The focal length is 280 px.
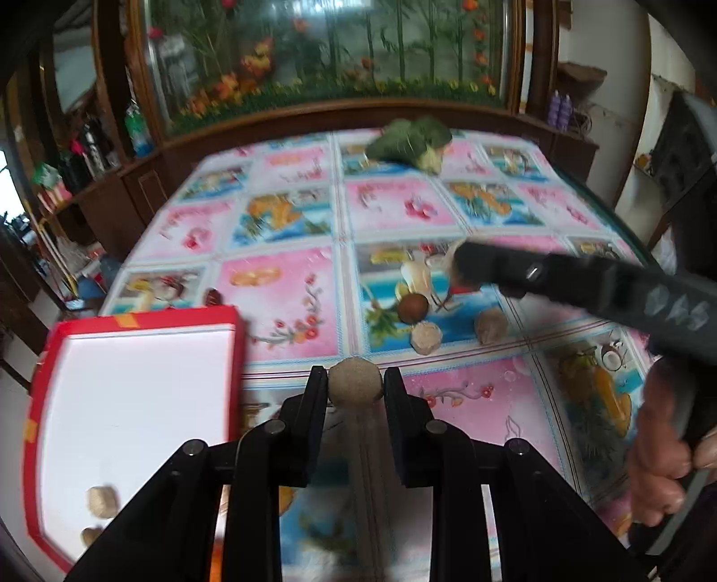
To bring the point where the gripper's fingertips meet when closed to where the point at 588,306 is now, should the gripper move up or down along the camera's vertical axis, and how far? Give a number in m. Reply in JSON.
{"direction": "up", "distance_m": 0.034}

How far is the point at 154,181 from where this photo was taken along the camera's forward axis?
101.7 centimetres

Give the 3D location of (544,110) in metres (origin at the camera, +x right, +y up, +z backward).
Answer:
(1.043, 1.065, -0.964)

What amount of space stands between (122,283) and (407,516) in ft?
1.254

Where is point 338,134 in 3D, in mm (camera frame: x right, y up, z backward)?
(-36, 350, -494)

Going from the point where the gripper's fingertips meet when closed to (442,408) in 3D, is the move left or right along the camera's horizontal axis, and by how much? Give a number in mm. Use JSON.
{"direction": "right", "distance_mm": 60}

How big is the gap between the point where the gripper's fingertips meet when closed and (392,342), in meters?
0.084

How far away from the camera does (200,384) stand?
18.2 centimetres

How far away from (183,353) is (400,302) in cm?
18.5

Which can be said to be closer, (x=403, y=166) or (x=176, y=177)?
(x=403, y=166)

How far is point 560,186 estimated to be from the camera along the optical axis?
15.89 inches

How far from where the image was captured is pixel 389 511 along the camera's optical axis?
0.130 m

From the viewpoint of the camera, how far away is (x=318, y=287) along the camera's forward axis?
249 mm

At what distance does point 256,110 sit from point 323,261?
116.9 centimetres

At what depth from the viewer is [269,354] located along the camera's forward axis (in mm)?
206

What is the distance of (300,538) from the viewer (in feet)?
0.389

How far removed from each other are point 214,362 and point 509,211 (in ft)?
1.284

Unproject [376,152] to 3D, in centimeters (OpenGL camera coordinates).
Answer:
(3.5, 25.0, -40.8)

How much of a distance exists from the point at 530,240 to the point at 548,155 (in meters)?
1.287

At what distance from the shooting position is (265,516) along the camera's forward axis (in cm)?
4.5

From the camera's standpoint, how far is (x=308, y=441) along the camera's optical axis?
0.075 meters

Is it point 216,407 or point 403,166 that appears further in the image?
point 403,166

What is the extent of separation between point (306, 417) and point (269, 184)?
407 mm

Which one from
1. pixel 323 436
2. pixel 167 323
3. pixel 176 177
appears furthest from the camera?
pixel 176 177

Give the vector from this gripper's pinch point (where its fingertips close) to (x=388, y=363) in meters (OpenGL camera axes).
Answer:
(0.024, -0.009, -0.067)

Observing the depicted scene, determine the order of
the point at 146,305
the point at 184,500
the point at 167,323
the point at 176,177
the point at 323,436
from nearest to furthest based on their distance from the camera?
the point at 184,500 < the point at 323,436 < the point at 167,323 < the point at 146,305 < the point at 176,177

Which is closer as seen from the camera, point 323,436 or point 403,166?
point 323,436
